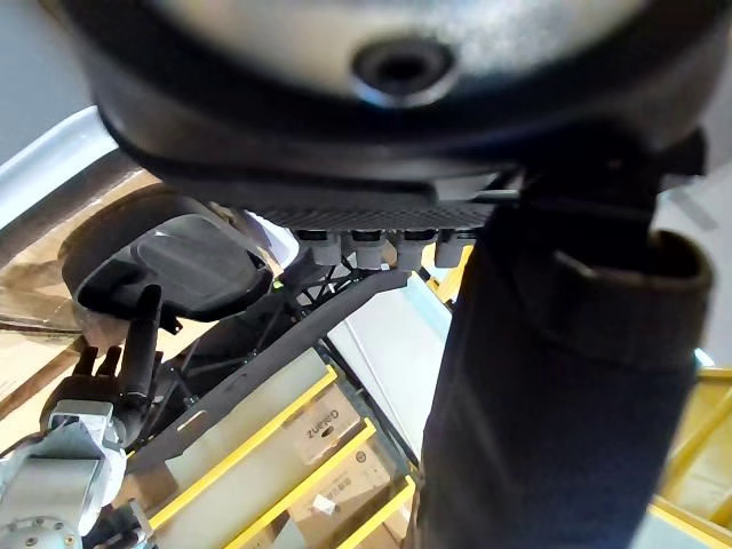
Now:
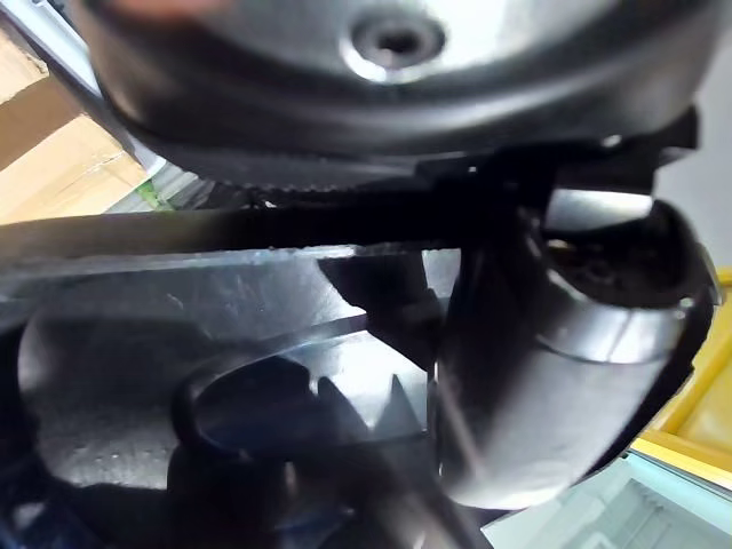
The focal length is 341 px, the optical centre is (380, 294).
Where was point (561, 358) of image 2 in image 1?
moved
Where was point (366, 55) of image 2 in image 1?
moved
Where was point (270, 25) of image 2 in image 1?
moved
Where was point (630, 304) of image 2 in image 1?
on the gripper
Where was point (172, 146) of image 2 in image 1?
on the gripper
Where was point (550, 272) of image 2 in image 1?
on the gripper
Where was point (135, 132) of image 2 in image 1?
on the gripper
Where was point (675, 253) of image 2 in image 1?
on the gripper
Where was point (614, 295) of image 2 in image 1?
on the gripper
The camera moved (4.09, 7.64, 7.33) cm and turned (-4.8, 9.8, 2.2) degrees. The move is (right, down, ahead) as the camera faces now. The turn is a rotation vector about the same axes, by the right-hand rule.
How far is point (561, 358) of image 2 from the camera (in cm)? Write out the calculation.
Same point in image 1: it moved, so can't triangulate
Depth by eye: about 5.5 cm
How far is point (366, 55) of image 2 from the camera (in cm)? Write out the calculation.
Same point in image 1: it moved, so can't triangulate
Depth by eye: about 4.4 cm
